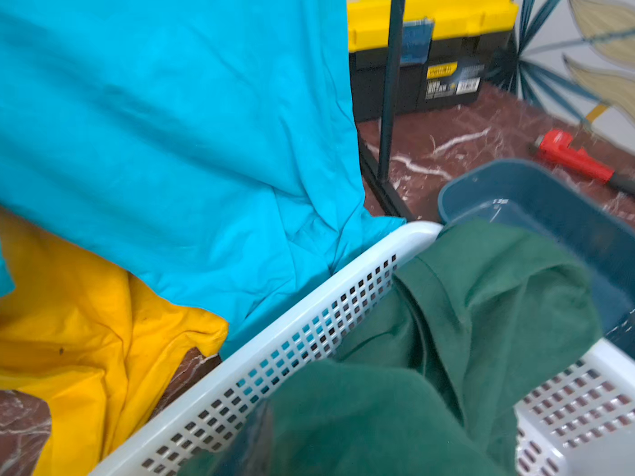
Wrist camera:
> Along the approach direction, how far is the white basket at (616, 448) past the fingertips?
About 7.4 cm.
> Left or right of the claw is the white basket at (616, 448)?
Right for the white basket at (616, 448).
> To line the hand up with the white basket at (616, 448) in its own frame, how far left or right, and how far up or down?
It's 21.2 cm right and 14.7 cm down in the gripper's frame.
